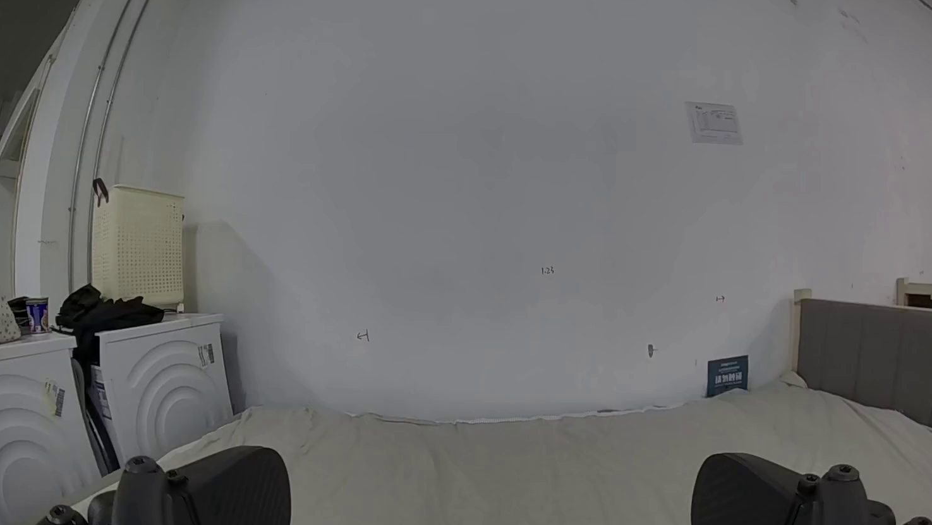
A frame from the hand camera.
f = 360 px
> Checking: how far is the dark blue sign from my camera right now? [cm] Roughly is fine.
109 centimetres
